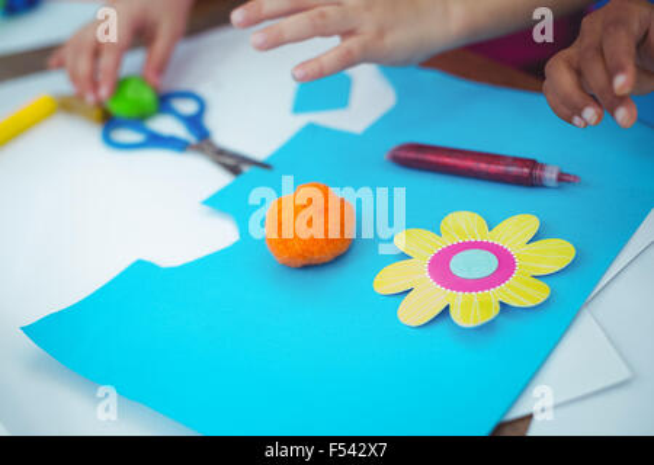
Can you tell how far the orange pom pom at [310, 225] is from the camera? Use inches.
19.9
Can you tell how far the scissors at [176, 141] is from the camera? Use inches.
24.8
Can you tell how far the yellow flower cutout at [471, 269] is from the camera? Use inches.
19.5
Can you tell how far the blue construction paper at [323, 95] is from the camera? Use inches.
26.2
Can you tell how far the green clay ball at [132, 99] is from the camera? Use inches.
25.8
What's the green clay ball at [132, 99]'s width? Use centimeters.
3.4
